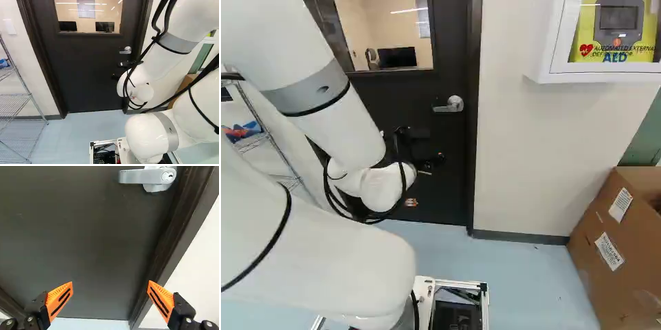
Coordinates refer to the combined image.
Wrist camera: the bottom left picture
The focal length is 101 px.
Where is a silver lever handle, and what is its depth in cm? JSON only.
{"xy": [140, 176], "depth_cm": 22.8}
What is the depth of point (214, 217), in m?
0.258
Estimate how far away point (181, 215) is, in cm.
27.1
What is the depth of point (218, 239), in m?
0.293
